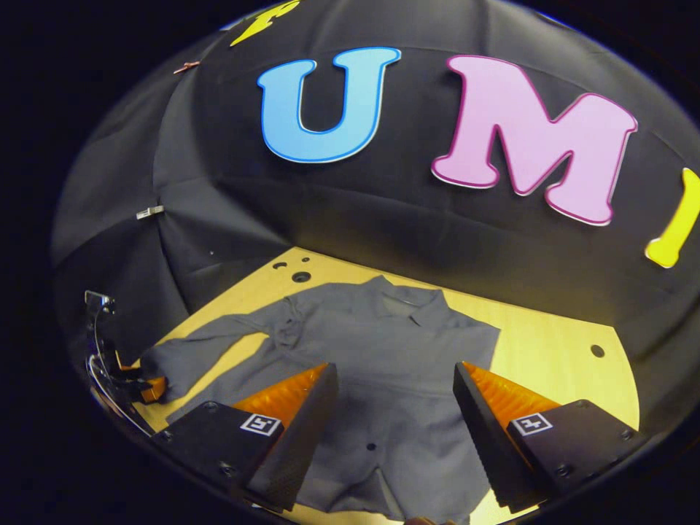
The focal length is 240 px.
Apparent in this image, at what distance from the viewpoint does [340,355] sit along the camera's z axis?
0.404 metres

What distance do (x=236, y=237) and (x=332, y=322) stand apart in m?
0.650

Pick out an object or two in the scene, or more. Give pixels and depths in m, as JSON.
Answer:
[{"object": "yellow wooden table", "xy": [548, 342], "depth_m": 0.385}, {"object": "grey button-up shirt", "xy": [394, 364], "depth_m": 0.380}]

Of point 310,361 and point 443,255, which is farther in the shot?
point 443,255

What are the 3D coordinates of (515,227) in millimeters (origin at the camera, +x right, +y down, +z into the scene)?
(321, -84, 371)

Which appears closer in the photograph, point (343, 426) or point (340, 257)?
point (343, 426)

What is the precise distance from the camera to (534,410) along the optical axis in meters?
0.057

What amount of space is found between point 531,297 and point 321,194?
621 mm

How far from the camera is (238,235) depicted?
89.1 cm

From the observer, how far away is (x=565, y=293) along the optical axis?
0.401 metres

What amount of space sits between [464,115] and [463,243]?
304 millimetres

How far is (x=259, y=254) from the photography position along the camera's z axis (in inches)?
35.81

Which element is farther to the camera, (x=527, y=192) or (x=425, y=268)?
(x=425, y=268)

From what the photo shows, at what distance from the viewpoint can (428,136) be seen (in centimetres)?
34.3

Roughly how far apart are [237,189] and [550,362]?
1060mm

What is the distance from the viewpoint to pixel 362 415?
0.286 meters

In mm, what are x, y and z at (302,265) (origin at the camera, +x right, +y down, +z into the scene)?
(-151, 11, 740)

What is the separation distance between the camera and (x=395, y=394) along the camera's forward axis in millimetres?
318
